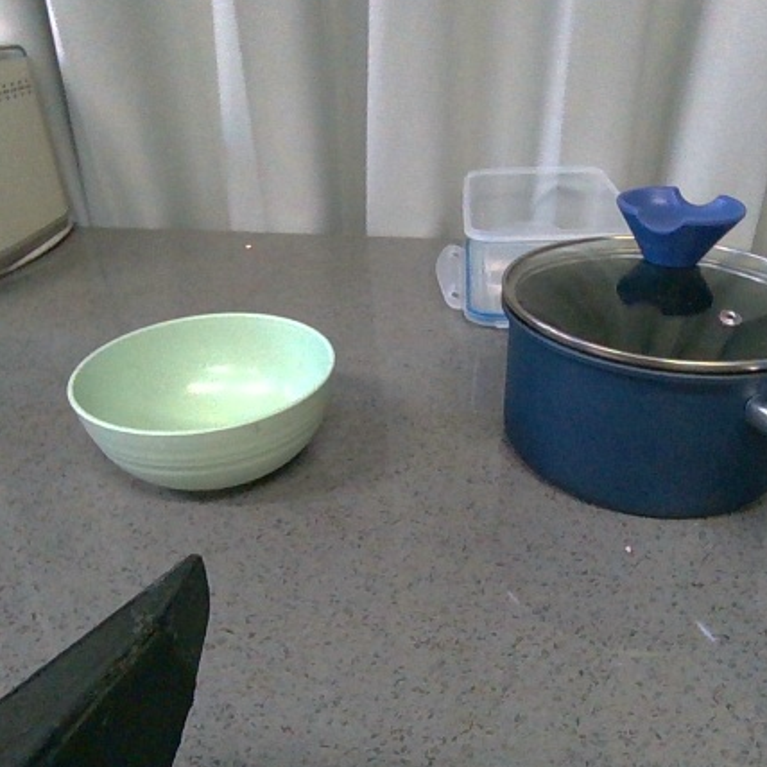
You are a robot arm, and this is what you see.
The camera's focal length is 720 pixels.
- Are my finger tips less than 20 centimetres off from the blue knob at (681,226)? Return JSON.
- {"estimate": false}
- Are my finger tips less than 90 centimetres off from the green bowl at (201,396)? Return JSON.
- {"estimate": true}
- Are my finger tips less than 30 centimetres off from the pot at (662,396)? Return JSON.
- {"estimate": true}
